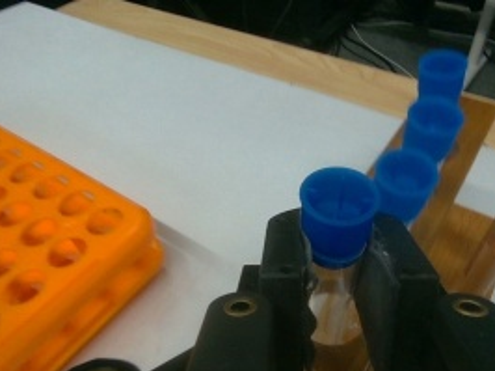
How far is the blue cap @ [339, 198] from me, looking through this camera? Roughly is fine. Approx. 8 cm
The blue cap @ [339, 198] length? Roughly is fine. Approx. 2 cm
